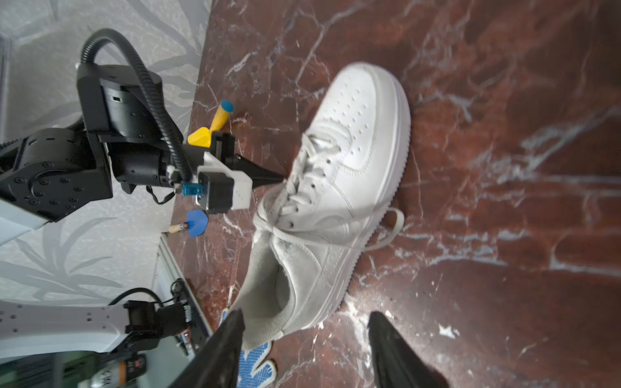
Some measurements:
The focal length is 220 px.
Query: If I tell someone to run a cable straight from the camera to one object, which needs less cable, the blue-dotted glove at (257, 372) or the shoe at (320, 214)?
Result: the shoe
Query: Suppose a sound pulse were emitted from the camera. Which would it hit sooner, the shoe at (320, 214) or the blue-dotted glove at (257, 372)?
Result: the shoe
